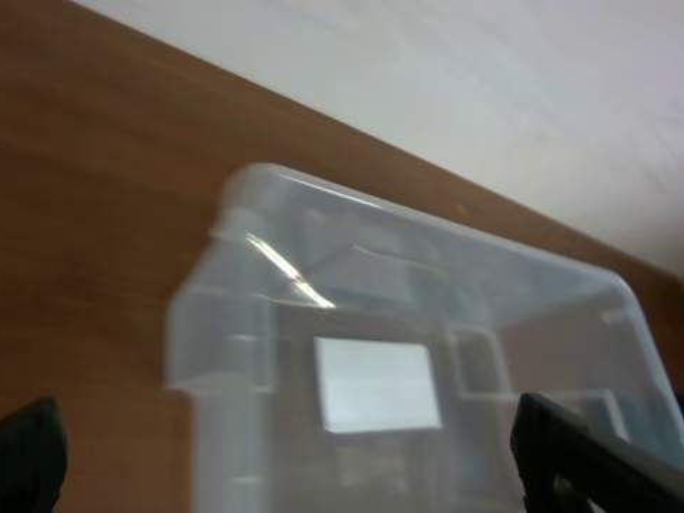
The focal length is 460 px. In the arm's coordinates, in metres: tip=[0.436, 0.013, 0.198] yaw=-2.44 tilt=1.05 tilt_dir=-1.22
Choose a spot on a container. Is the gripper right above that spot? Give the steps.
Container: at (248, 328)
Where the gripper would land: (93, 472)
Offset right in the image: about 0.024 m
Offset up in the image: about 0.047 m
Image right, in the arm's axes = (cos(yaw), sin(yaw)) = (cos(-2.44), sin(-2.44)) = (-0.764, -0.645)
Image up, in the arm's axes = (-sin(yaw), cos(yaw)) = (0.645, -0.764)
Move = offset right * image right + offset up * image up = 0.024 * (-0.764, -0.645) + 0.047 * (0.645, -0.764) = (0.012, -0.051) m
Target = tip + move = (0.436, 0.013) + (0.012, -0.051) = (0.448, -0.038) m
Distance to move = sqrt(0.012^2 + (-0.051)^2) = 0.052 m
Lined up (within 0.02 m)? 0.052 >= 0.02, so no
